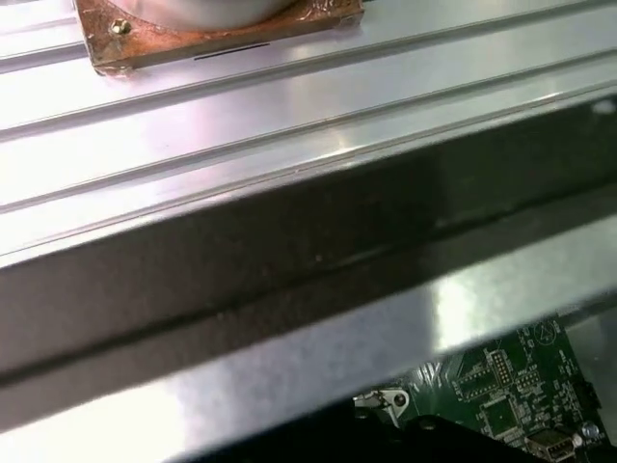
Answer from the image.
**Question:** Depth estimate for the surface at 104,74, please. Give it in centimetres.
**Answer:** 20.5 centimetres

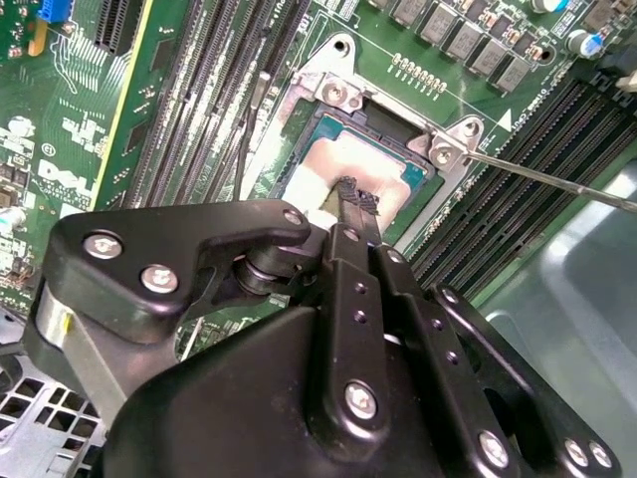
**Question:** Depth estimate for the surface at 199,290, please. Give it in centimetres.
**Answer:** 9.7 centimetres

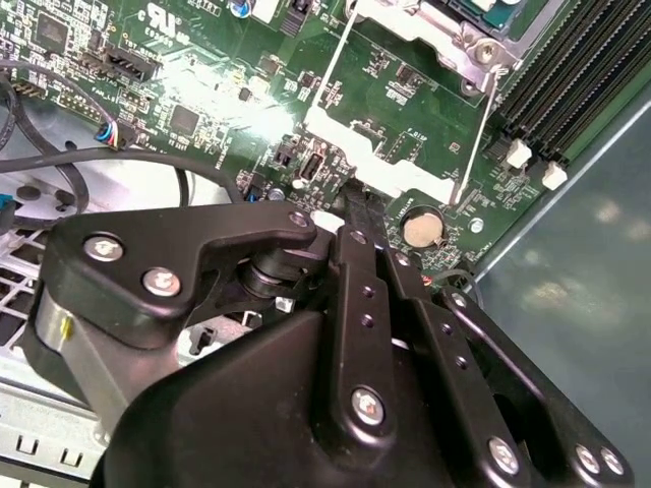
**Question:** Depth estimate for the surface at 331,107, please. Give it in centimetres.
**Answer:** 17.4 centimetres

